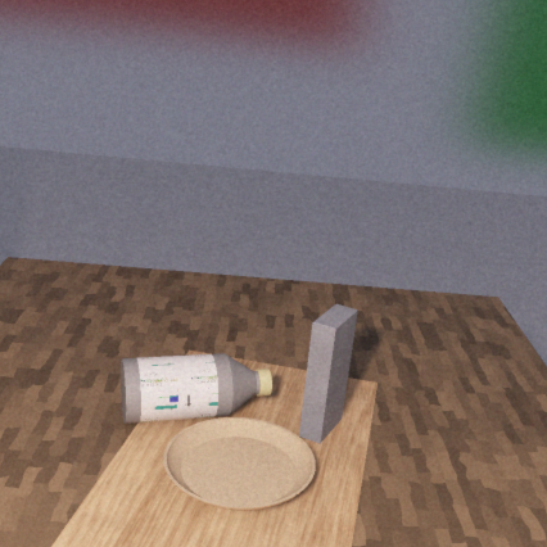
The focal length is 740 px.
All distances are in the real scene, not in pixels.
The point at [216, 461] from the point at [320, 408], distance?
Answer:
12.0 cm.
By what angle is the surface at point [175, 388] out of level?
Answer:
60°.
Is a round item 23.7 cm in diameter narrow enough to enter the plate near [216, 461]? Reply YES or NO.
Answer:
NO.
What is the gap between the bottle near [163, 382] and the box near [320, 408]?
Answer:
4.7 cm.
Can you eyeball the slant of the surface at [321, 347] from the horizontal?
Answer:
90°.
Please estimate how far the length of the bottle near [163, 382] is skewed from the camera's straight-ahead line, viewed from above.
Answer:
73°.
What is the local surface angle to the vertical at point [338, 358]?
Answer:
0°.
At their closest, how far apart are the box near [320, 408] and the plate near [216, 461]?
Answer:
1.9 cm.
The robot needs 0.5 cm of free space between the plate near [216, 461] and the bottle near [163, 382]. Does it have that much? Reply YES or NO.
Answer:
YES.
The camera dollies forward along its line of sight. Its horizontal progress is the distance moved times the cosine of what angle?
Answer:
21°.
